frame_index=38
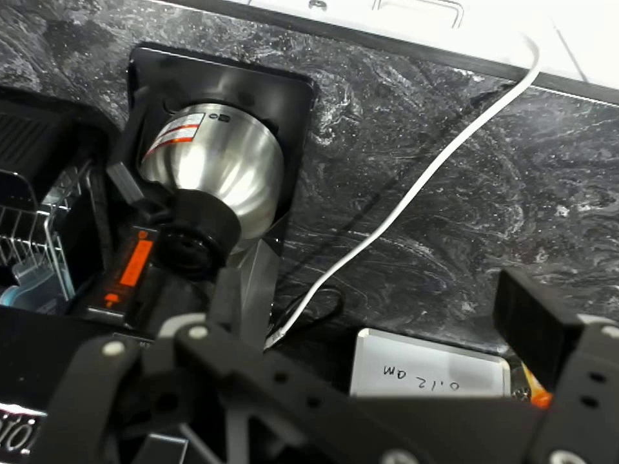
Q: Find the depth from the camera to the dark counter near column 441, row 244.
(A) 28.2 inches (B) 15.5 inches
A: (A) 28.2 inches
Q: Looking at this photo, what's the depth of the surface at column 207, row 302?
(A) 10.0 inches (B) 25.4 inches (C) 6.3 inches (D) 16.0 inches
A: (D) 16.0 inches
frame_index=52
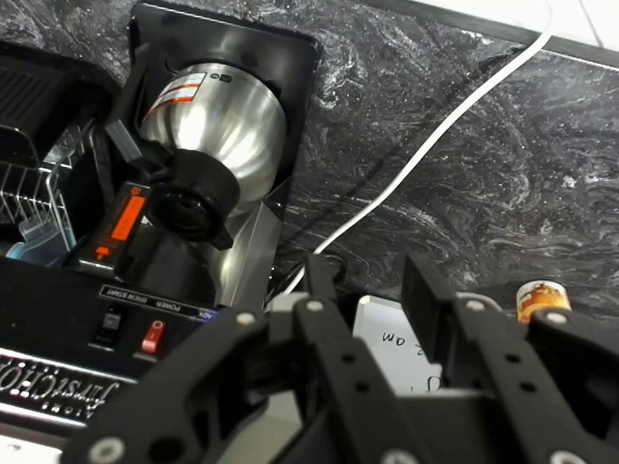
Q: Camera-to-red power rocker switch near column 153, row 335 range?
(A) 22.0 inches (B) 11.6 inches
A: (B) 11.6 inches
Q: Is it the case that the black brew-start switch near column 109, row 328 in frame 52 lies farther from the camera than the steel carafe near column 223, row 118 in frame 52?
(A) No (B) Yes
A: (A) No
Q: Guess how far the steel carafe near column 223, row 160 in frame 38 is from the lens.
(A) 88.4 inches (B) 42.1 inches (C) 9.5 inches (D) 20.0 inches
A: (D) 20.0 inches
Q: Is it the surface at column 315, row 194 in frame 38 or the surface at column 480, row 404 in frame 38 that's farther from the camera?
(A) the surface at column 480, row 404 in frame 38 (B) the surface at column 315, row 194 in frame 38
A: (B) the surface at column 315, row 194 in frame 38
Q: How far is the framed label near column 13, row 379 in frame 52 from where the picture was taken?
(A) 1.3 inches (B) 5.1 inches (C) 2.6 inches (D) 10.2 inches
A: (D) 10.2 inches
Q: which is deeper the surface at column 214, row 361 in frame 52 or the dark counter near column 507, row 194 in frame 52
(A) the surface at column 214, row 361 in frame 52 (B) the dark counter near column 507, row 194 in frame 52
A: (B) the dark counter near column 507, row 194 in frame 52
